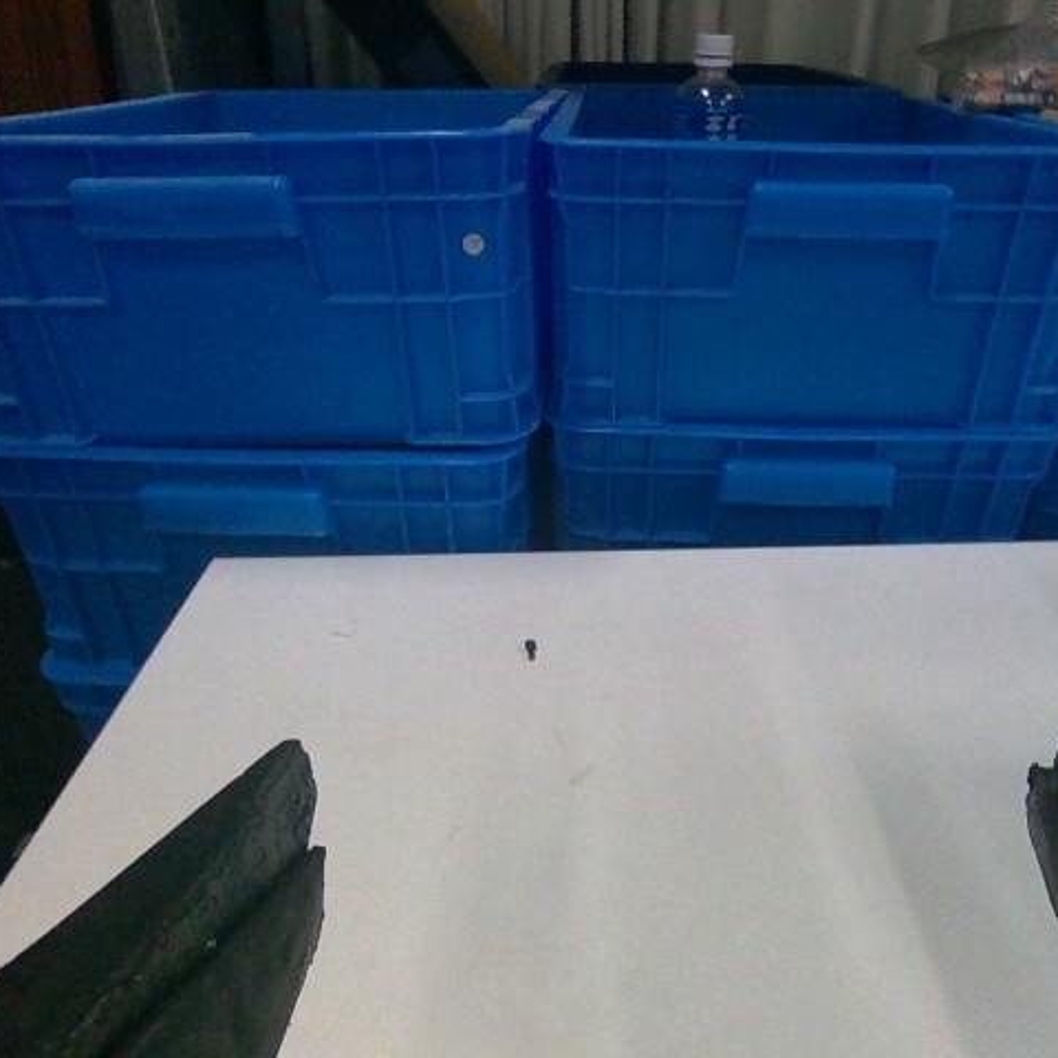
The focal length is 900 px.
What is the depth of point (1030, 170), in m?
0.449
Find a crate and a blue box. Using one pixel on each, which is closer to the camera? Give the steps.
Crate: at (230, 270), depth ~ 43.7 cm
Blue box: at (671, 486), depth ~ 54.3 cm
Compare the depths: 43.7 < 54.3
Answer: crate
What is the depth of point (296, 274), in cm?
43.8
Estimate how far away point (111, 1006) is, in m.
0.065
